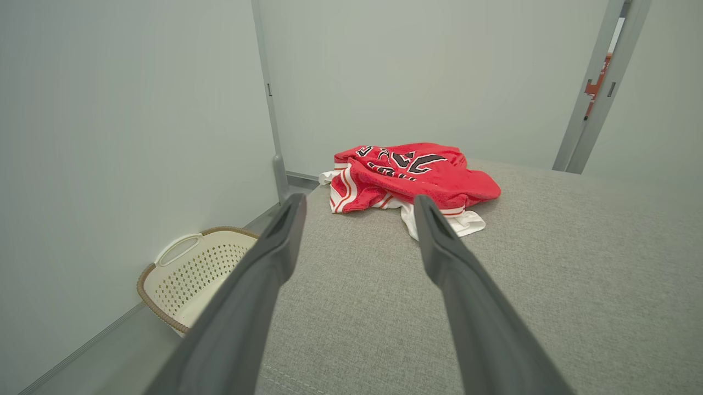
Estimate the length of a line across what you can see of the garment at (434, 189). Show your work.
Physical size ≈ 23.9 cm
Opposite edges: (331, 195), (498, 186)
Size in pixels = √((498 - 331)² + (195 - 186)²) = 167 px
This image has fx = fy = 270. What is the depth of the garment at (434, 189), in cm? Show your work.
Distance from the camera = focal length × physical size / size in pixels = 270 × 23.9 / 167 = 38.6 cm
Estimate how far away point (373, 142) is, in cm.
92.3
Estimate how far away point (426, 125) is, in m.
0.830
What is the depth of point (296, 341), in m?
0.231
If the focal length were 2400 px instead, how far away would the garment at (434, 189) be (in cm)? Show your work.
Distance from the camera = focal length × physical size / size in pixels = 2400 × 23.9 / 167 = 343.5 cm
